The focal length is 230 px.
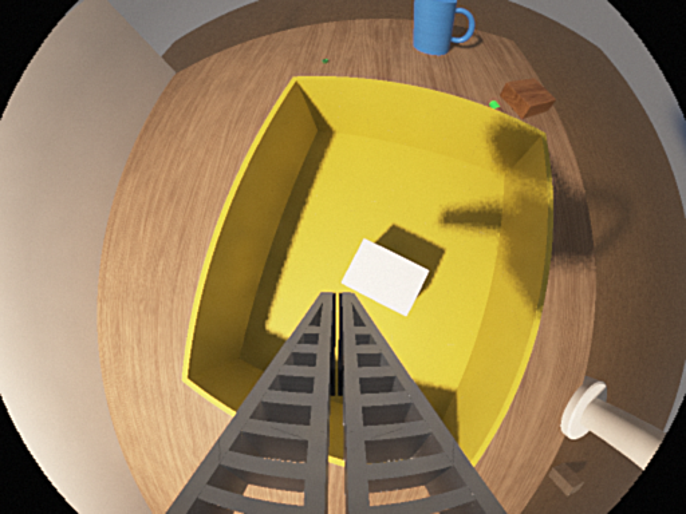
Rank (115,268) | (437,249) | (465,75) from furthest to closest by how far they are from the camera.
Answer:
(115,268) → (465,75) → (437,249)

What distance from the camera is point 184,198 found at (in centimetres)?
28.7

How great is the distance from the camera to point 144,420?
24.6 centimetres

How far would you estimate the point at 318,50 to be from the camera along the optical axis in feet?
0.99

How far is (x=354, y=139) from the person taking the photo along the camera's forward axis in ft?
0.82

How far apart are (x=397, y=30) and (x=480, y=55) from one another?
0.555 ft

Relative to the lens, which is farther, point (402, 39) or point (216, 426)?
point (402, 39)

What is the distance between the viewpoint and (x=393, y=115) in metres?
0.20

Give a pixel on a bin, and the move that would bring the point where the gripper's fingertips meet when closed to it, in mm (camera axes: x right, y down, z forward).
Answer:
[401,198], offset (63, -80, 138)

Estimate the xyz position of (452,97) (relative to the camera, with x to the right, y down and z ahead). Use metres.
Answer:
(0.093, -0.136, 0.147)

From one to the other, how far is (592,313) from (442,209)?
265 mm

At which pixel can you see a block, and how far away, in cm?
(385, 277), 17.6 cm

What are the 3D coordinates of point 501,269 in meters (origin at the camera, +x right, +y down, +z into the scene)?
(0.152, 0.012, 0.184)

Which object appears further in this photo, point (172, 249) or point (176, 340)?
point (172, 249)

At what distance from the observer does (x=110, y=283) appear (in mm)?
305

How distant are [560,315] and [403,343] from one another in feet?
0.66

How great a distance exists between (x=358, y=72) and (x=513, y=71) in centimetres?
29.5

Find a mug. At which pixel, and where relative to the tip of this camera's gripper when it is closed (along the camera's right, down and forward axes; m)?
(437, 26), offset (0.147, -0.374, 0.110)

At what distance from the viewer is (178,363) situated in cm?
24.7

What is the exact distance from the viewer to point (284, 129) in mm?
194
